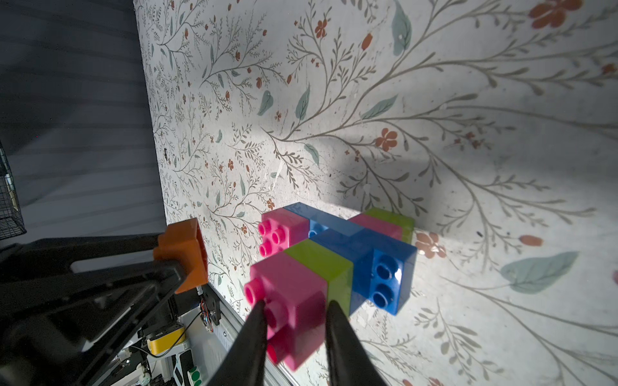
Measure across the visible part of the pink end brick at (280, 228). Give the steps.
Physical span ≈ 3.4 cm
Edges: (262, 236), (306, 218)
Span in the image = √((306 − 262)² + (236 − 218)²) = 48 px
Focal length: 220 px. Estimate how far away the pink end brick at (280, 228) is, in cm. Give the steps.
Distance = focal length × physical span ÷ span in the image = 220 × 3.4 ÷ 48 = 15.6 cm
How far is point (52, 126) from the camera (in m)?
0.521
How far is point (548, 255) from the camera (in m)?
0.112
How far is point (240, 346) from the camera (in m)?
0.069
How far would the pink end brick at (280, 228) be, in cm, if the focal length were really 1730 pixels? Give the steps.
Distance = focal length × physical span ÷ span in the image = 1730 × 3.4 ÷ 48 = 122.5 cm
